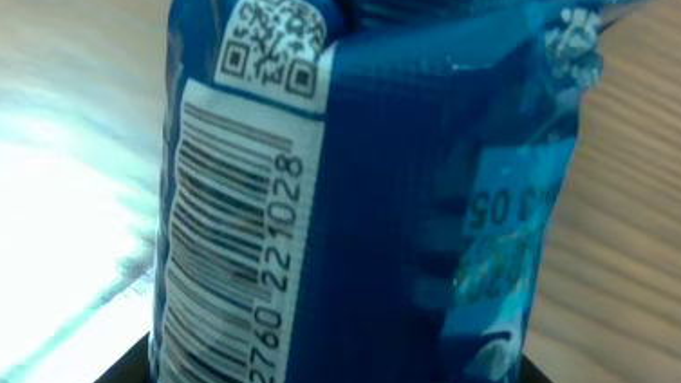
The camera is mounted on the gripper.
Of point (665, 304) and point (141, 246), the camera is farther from point (665, 304).
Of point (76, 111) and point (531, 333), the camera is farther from point (531, 333).
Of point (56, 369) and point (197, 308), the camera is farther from point (56, 369).
